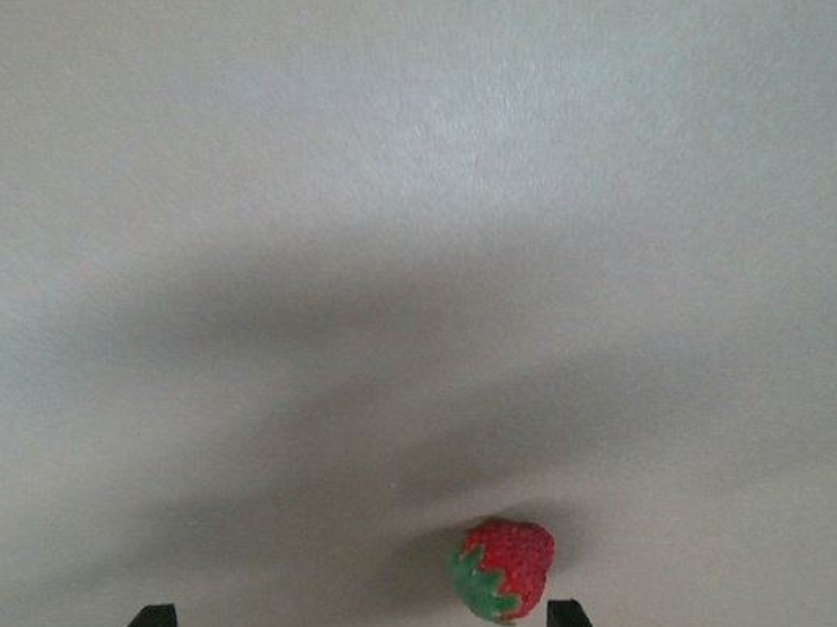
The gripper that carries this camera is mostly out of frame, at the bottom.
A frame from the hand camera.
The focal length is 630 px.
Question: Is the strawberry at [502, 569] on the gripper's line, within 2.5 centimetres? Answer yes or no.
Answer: No.

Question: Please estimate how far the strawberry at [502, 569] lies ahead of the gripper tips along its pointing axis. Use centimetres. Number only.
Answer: 3.2

